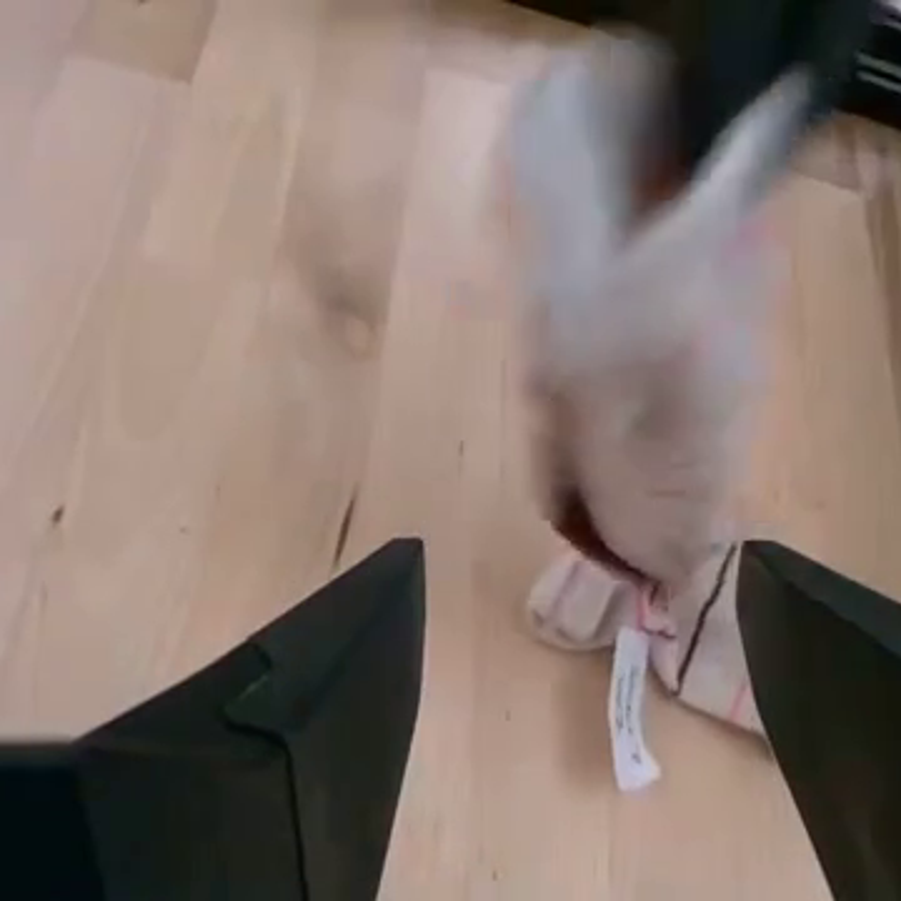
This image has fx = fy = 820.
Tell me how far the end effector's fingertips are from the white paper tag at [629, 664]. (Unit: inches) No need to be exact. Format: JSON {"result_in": 7}
